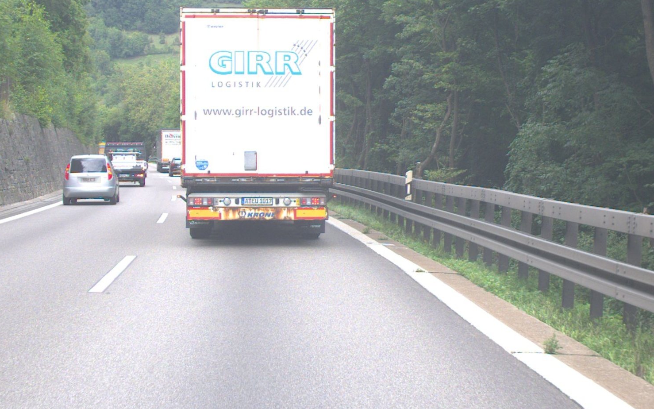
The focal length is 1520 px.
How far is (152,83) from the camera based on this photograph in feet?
78.8

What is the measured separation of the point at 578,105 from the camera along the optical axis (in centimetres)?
3294

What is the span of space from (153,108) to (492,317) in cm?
1026

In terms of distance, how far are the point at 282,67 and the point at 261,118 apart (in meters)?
0.87

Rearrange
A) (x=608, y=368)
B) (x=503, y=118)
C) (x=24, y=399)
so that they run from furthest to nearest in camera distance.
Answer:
1. (x=503, y=118)
2. (x=608, y=368)
3. (x=24, y=399)

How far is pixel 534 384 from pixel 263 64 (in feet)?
46.4

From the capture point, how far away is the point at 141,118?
79.9 ft

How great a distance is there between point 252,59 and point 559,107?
17.6 m

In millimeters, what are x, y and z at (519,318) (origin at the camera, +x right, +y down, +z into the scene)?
(1925, 1138, 15239)

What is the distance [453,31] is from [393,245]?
23.3 m

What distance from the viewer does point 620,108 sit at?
133ft

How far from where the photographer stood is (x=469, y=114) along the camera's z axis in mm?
48341

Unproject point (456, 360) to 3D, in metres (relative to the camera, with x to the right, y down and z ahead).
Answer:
(1.01, 1.21, 11.84)

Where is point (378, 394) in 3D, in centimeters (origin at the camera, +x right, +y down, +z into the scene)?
(34, 125, 1005)

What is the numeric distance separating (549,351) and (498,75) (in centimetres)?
3488

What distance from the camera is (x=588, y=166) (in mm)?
35266

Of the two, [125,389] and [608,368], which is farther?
[608,368]

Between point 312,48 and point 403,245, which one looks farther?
point 403,245

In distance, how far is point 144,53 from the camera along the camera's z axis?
24.1 metres

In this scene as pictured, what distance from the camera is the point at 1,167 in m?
43.2

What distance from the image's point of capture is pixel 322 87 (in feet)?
79.6

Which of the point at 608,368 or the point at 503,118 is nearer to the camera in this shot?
the point at 608,368

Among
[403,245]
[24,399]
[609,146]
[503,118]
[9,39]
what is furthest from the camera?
[503,118]
